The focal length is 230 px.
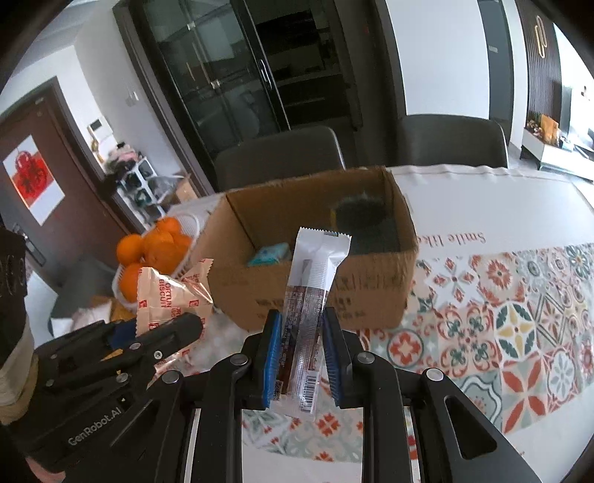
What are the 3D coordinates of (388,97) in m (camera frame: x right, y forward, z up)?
(0.549, 1.102, 0.986)

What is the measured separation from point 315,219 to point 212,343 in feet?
0.835

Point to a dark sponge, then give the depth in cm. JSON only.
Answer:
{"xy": [366, 223], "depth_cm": 27.6}

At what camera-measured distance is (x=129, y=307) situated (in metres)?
0.335

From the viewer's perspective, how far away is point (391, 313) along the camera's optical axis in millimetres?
237

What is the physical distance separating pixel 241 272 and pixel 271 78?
54.60 inches

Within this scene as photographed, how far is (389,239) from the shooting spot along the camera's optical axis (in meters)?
0.262

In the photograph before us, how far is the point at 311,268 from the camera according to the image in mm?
123

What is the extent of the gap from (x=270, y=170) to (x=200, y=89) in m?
1.174

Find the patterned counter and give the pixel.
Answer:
[520,327]

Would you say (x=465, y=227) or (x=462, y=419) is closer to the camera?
(x=462, y=419)

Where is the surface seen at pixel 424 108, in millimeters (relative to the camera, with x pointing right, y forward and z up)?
(713, 976, 849)

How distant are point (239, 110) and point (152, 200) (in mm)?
961

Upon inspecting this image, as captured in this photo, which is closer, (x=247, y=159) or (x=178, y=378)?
(x=178, y=378)

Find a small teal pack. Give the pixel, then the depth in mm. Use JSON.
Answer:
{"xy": [269, 255], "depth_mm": 344}

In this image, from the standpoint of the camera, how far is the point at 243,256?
14.15 inches

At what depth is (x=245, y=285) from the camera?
8.79 inches

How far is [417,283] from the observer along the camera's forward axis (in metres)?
0.309

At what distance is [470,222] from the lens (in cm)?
34.6

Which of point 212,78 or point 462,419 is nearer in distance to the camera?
point 462,419

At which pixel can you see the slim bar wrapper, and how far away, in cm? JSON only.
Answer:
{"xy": [308, 308], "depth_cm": 11.5}
